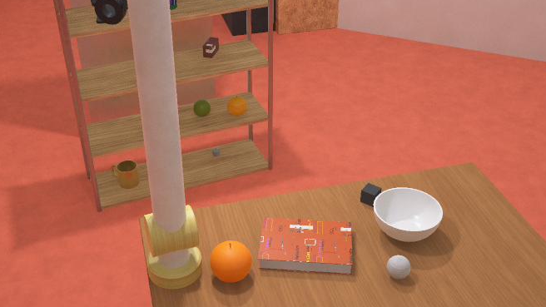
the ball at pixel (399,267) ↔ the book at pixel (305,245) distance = 0.2 meters
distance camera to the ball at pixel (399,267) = 1.2 meters
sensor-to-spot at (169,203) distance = 1.1 meters
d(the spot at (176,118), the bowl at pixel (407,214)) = 0.6 meters
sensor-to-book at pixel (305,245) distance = 1.3 meters
